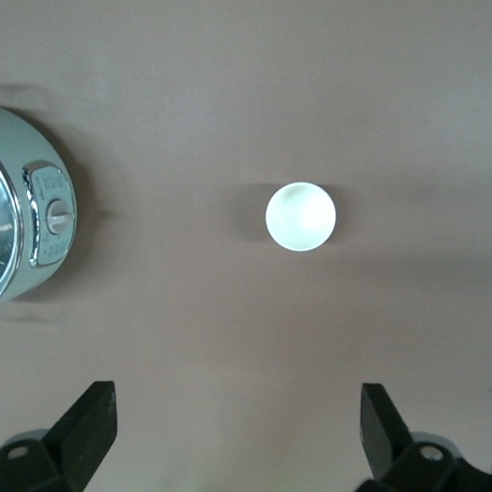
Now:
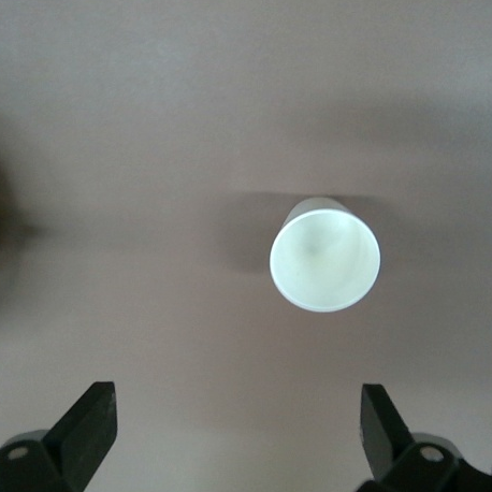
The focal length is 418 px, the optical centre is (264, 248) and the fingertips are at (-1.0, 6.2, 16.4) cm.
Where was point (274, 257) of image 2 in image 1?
[268, 218]
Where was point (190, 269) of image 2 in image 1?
[211, 239]
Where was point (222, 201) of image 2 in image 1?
[234, 190]
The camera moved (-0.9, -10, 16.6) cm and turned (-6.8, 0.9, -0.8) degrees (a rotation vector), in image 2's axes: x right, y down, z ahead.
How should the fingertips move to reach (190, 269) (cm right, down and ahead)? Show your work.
Same point in image 1: (211, 239)
Lens distortion: small
Corrected for the turn = (211, 239) rotated by (6.8, -0.9, 0.8) degrees = (204, 188)
Parallax in y = 188 - 269 = -81 px
Pixels from centre = 188 - 248 = -60 px
Depth = (focal length · move down - pixels from centre · move ahead) / parallax = (418 · (-10) - (-60) · 16.6) / (-81) = (-4180 - (-996)) / (-81) = -3184 / (-81) = 39.3 cm
Right of the camera = (x - centre x) · depth / focal length = (190 - 264) · 39.3 / 418 = -7.0 cm
Down from the camera = (y - centre y) · depth / focal length = (269 - 248) · 39.3 / 418 = 2.0 cm
Offset = (right, down, depth) - fingertips = (-7.0, 2.0, 39.3) - (-1.0, 6.2, 16.4) = (-6.0, -4.2, 22.9) cm
If I closed now, would that point be between the fingertips? no
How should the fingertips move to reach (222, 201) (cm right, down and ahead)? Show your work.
Same point in image 1: (234, 190)
Lens distortion: small
Corrected for the turn = (234, 190) rotated by (6.8, -0.9, 0.8) degrees = (228, 138)
Parallax in y = 138 - 201 = -63 px
Pixels from centre = 138 - 248 = -110 px
Depth = (focal length · move down - pixels from centre · move ahead) / parallax = (418 · (-10) - (-110) · 16.6) / (-63) = (-4180 - (-1826)) / (-63) = -2354 / (-63) = 37.4 cm
Right of the camera = (x - centre x) · depth / focal length = (222 - 264) · 37.4 / 418 = -3.8 cm
Down from the camera = (y - centre y) · depth / focal length = (201 - 248) · 37.4 / 418 = -4.2 cm
Offset = (right, down, depth) - fingertips = (-3.8, -4.2, 37.4) - (-1.0, 6.2, 16.4) = (-2.8, -10.4, 21.0) cm
If I closed now, would that point be between the fingertips? no
